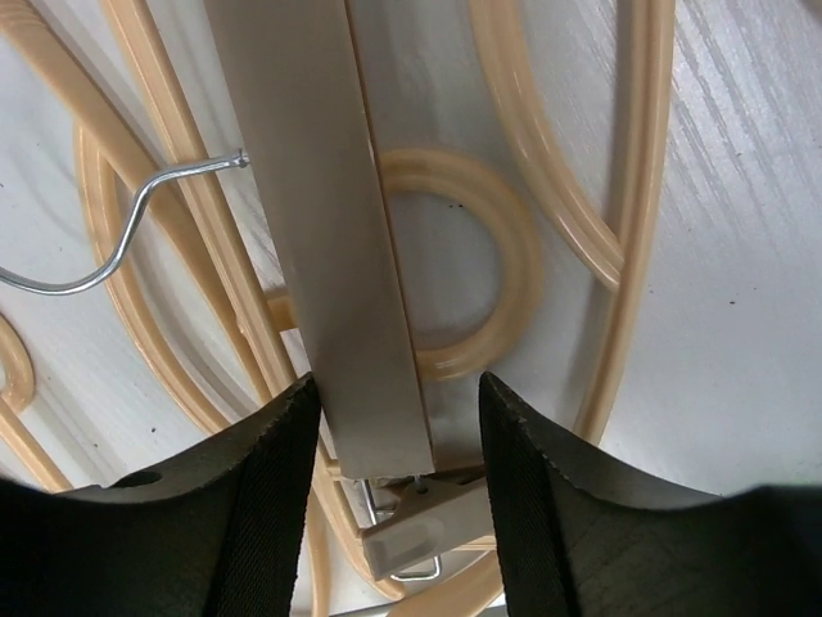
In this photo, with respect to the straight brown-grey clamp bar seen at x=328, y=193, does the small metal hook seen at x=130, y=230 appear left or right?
Left.
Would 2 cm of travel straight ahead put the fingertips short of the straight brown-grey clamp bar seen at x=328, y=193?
No.
